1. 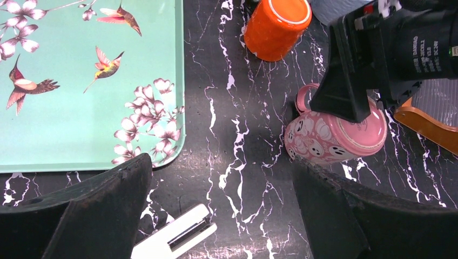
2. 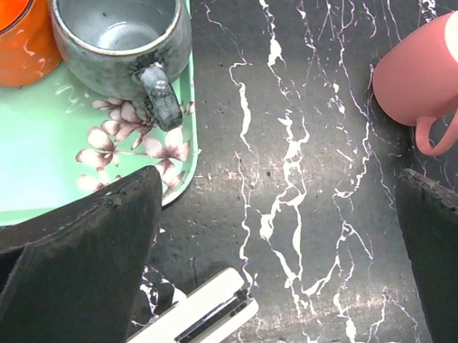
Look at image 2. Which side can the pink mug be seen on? right
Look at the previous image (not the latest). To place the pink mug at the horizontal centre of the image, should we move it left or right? left
